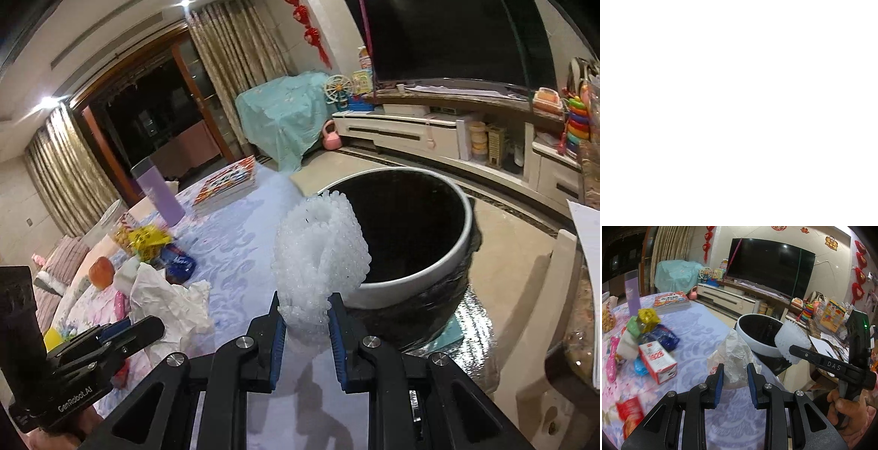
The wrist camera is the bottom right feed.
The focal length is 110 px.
Which is the more faraway one, the surface at 821,316 or the rainbow stacking toy at pixel 807,311? Answer: That would be the rainbow stacking toy at pixel 807,311.
Of the large dark television at pixel 771,265 and the surface at 694,257, which one is farther from the camera? Answer: The surface at 694,257.
What distance is the surface at 742,410 from the camera at? Answer: The surface at 742,410 sits about 148 mm away.
Checking: how far is the worktop at pixel 699,333 from my camera right now? Answer: The depth is 277 mm.
